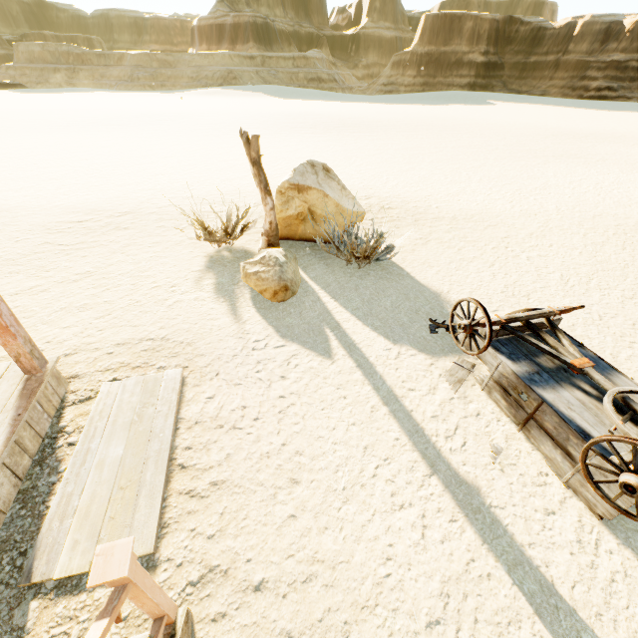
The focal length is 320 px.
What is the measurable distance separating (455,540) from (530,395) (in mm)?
1690

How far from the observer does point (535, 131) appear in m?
26.2

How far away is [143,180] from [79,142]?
456 inches

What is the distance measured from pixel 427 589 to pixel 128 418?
10.9 ft

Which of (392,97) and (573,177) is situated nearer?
(573,177)

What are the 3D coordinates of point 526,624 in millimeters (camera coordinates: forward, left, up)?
(2293, -1494, -2196)

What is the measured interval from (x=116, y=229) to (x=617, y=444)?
1005 cm

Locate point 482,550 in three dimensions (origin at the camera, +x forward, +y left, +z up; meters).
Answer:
(2.65, -1.36, -1.93)

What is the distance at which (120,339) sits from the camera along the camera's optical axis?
15.5 feet

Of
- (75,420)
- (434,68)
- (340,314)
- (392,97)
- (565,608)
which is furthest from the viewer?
(434,68)

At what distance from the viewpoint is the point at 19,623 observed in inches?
89.1

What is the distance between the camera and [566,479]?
3.06 m

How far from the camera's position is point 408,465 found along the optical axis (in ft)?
10.6

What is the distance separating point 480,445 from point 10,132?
107 feet

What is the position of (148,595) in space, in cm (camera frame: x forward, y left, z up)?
(176, 95, -153)

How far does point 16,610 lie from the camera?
2318 mm

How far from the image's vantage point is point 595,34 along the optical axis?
61.4 meters

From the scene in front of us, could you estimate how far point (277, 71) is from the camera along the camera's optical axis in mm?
77875

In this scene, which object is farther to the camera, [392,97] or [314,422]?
[392,97]

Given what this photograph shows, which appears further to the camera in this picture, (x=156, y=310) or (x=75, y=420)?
(x=156, y=310)

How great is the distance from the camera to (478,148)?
62.4 ft

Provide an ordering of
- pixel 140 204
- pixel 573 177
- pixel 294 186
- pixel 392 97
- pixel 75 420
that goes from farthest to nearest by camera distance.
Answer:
pixel 392 97 → pixel 573 177 → pixel 140 204 → pixel 294 186 → pixel 75 420

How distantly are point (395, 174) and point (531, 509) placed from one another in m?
13.0
